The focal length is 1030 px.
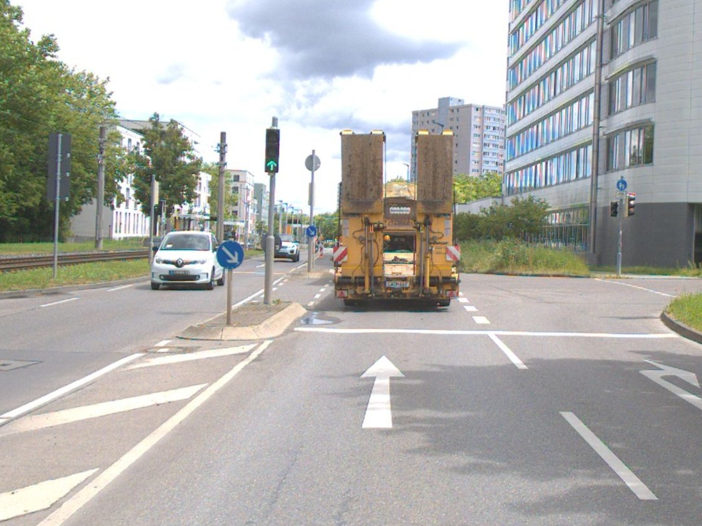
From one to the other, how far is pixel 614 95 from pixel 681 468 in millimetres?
57019

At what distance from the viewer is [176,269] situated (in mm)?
28211

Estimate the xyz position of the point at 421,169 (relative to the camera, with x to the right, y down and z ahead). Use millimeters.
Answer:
(1380, -1756, 20227)

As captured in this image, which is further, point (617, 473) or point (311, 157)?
point (311, 157)

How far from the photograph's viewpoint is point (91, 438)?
26.2ft

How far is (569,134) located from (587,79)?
5755mm

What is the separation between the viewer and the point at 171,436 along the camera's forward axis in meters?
7.98

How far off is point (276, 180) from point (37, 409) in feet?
37.5

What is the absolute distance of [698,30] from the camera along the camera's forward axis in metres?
52.2

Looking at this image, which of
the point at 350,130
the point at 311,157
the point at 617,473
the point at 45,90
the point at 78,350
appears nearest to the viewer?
the point at 617,473

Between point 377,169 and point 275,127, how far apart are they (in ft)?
6.99

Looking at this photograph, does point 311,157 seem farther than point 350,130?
Yes

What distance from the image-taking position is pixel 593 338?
50.8 feet

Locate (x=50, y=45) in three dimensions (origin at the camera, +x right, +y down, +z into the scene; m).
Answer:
(-15.62, -10.87, 54.94)

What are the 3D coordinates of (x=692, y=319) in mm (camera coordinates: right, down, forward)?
(5760, 918, 17123)

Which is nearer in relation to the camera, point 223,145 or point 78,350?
point 78,350

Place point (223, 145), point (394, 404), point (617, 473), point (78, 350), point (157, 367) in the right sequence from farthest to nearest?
point (223, 145) → point (78, 350) → point (157, 367) → point (394, 404) → point (617, 473)

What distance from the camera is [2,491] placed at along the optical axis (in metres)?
6.34

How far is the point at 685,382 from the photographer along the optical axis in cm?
1102

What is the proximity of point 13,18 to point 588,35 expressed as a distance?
36.0m

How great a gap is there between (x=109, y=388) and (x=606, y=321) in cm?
1096

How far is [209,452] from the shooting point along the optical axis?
737cm

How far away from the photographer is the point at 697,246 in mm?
55694
